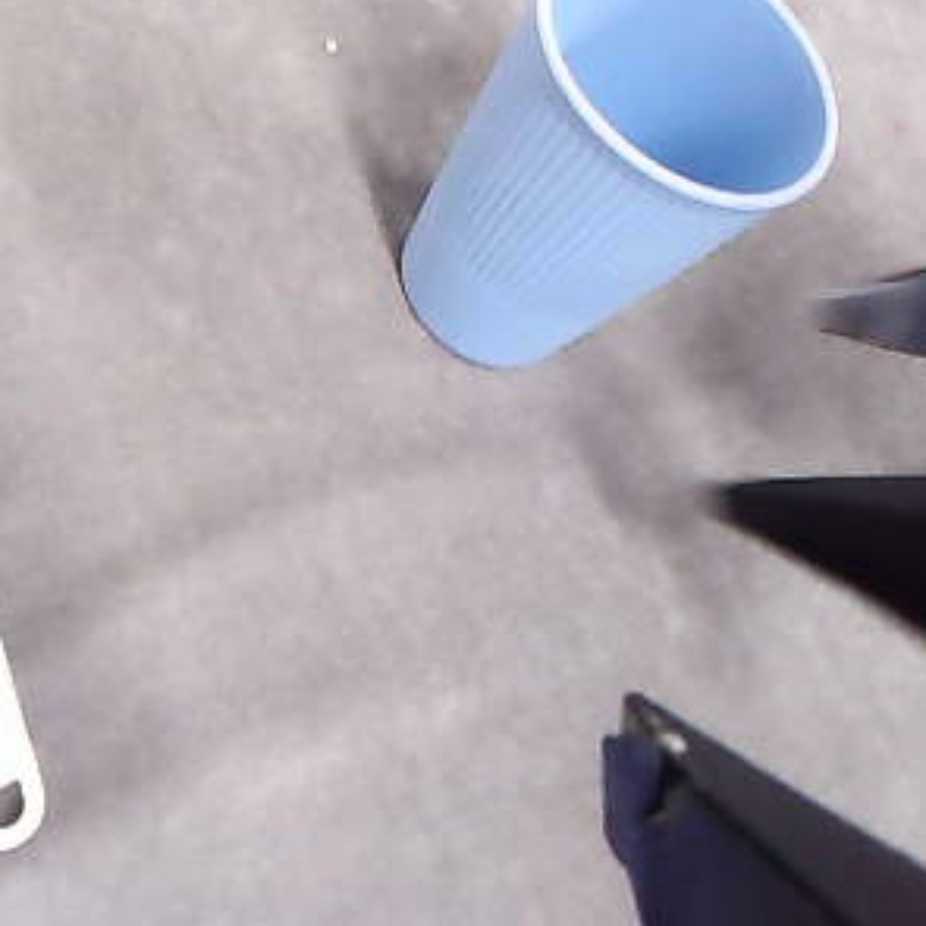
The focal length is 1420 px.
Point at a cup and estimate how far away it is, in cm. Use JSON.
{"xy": [654, 111], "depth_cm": 38.6}
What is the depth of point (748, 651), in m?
0.417
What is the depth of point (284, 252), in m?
0.417
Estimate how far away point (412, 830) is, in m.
0.355
